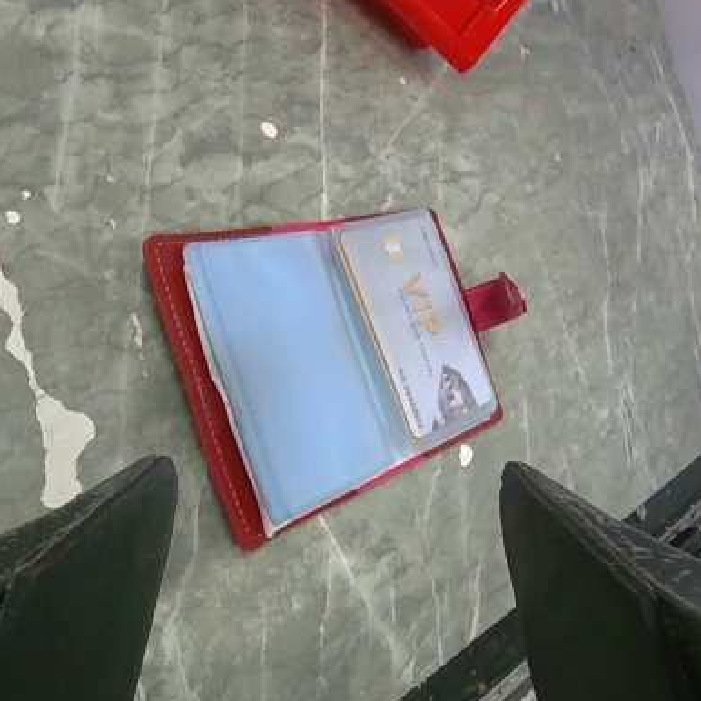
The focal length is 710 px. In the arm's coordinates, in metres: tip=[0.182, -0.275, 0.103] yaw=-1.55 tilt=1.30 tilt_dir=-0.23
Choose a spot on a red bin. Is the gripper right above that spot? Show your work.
Red bin: at (451, 2)
Where the gripper would land: (149, 528)
Gap right in the image ≈ 0.089 m
Gap up in the image ≈ 0.226 m
Image right, in the arm's axes = (cos(yaw), sin(yaw)) = (cos(-1.55), sin(-1.55)) = (0.021, -1.000)
Image up, in the arm's axes = (-sin(yaw), cos(yaw)) = (1.000, 0.021)
Move = gap right · image right + gap up · image up = 0.089 · (0.021, -1.000) + 0.226 · (1.000, 0.021) = (0.228, -0.084) m
Goal = tip + move = (0.182, -0.275) + (0.228, -0.084) = (0.410, -0.359) m
Length of the move = √(0.228² + (-0.084)²) = 0.243 m
Lined up (within 0.02 m)? 0.243 ≥ 0.02, so no
